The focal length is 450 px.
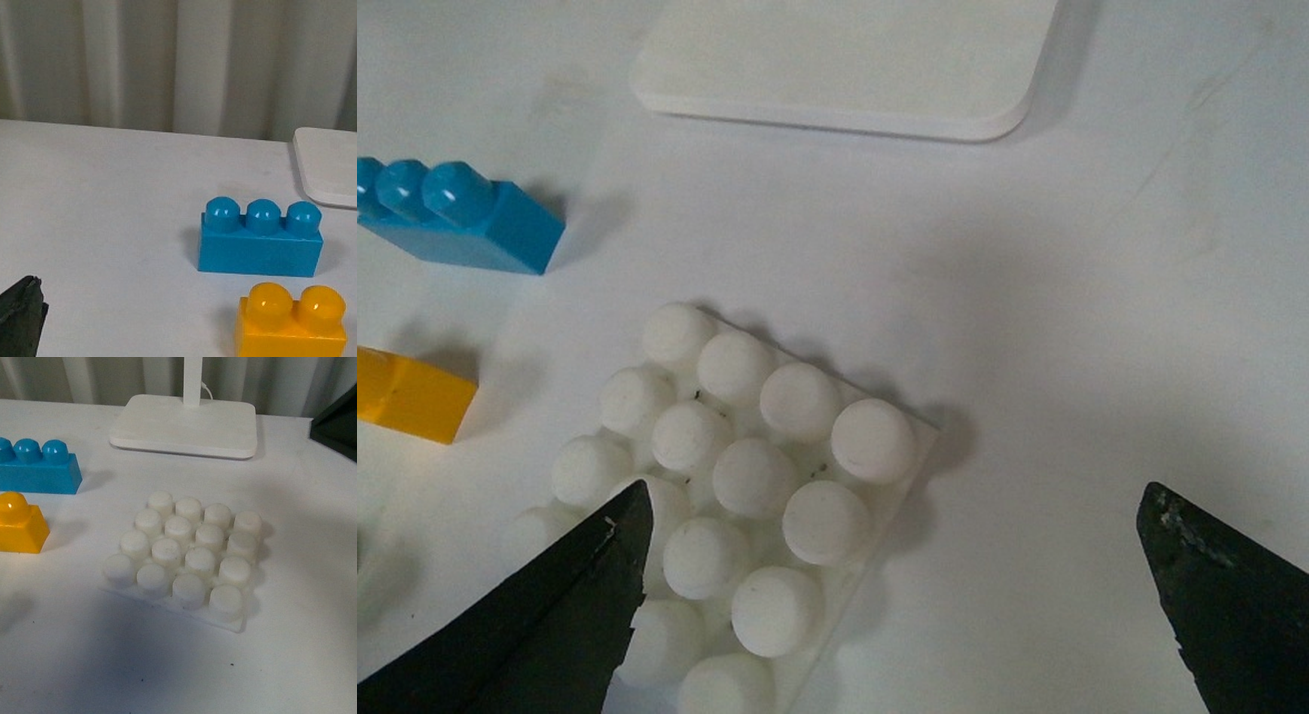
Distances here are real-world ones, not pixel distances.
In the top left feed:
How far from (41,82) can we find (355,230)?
1.592 ft

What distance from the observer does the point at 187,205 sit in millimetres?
467

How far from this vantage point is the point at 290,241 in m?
0.353

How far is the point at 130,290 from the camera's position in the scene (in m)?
0.351

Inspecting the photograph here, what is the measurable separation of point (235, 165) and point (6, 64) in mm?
361

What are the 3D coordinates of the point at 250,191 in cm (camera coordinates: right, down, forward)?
(8.1, 1.5, 49.7)

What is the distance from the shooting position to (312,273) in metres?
0.371

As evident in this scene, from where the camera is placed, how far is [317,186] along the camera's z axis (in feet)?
1.559

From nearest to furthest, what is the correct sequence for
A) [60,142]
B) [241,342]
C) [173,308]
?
[241,342] < [173,308] < [60,142]

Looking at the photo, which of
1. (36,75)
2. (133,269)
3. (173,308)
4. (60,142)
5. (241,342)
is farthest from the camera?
(36,75)

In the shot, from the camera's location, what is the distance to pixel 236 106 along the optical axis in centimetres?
66.8

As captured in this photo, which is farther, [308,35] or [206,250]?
[308,35]

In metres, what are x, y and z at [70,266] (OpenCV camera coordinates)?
(-0.092, 0.075, 0.374)

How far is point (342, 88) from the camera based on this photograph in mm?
619

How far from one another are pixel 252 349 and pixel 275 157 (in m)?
0.341

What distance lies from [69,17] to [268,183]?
14.23 inches

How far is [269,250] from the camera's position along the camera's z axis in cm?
35.9

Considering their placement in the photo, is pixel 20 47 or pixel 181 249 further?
pixel 20 47

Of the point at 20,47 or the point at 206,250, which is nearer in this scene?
the point at 206,250

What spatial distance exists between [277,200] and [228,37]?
0.246 metres

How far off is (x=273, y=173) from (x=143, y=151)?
0.164 meters

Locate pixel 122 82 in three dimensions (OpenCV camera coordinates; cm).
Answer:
(-8.0, -13.6, 64.9)

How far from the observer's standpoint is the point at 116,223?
1.418ft
